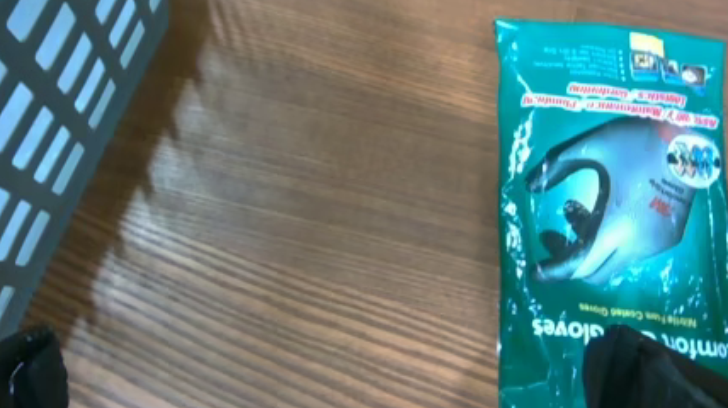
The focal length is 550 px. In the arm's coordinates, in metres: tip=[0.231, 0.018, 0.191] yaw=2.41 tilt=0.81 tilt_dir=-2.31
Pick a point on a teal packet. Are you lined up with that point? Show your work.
Teal packet: pixel (613, 194)
Spot straight below the gripper: (325, 360)
Error right in the picture ≈ 0.156 m
Error up in the picture ≈ 0.086 m
Picture right, in the arm's axes = (cos(yaw), sin(yaw)) = (cos(2.41), sin(2.41)) = (-0.744, 0.668)
Picture up, in the arm's axes = (-sin(yaw), cos(yaw)) = (-0.668, -0.744)
Move = error right × picture right + error up × picture up = 0.156 × (-0.744, 0.668) + 0.086 × (-0.668, -0.744) = (-0.174, 0.040) m
New position = tip + move = (0.231, 0.018) + (-0.174, 0.040) = (0.057, 0.058) m
Distance to move = √((-0.174)² + 0.040²) = 0.179 m
Lined up (within 0.02 m)? 0.179 ≥ 0.02, so no
